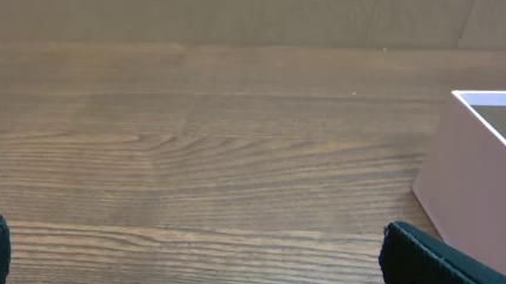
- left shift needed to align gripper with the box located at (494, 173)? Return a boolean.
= False
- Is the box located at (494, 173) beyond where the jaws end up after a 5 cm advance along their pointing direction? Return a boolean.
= True
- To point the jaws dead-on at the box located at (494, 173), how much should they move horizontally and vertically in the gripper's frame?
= Right: 18.9 cm, down: 7.5 cm
